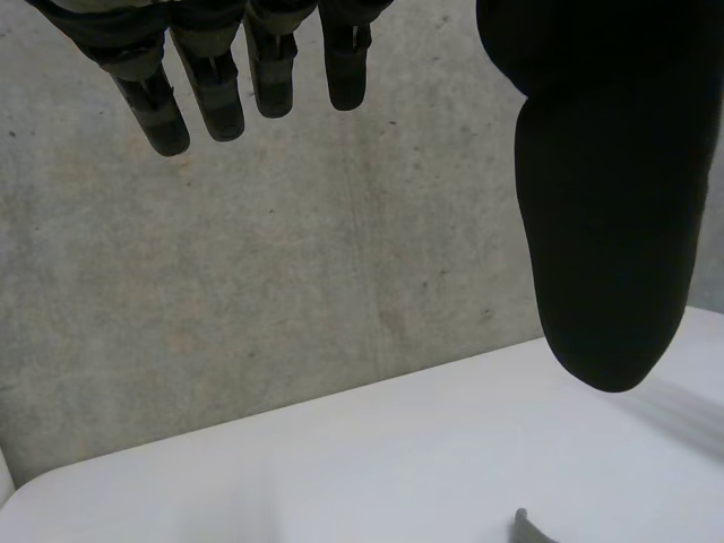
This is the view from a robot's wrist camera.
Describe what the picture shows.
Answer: Black robotic fingers hang over a white tabletop in front of a mottled grey surface, with a small grey object partly visible at the bottom edge.
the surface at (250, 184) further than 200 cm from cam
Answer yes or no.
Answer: No
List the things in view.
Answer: A black robotic hand's fingers, a white tabletop, a grey concrete-like surface and part of a small grey object at the bottom edge.
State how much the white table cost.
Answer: Can't tell from the photo.
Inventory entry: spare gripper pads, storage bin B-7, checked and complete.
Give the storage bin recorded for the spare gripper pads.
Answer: The spare gripper pads are in storage bin B-7.
